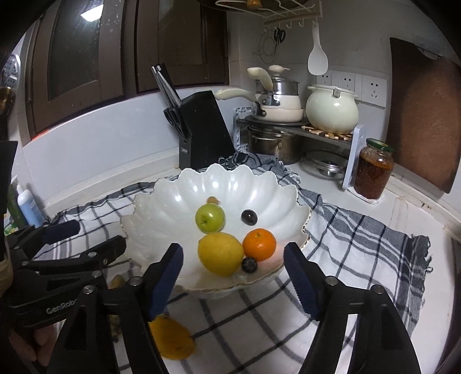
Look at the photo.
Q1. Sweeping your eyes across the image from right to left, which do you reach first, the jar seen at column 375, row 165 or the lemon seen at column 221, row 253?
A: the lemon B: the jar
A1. B

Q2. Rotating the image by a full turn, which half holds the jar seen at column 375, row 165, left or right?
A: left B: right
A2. B

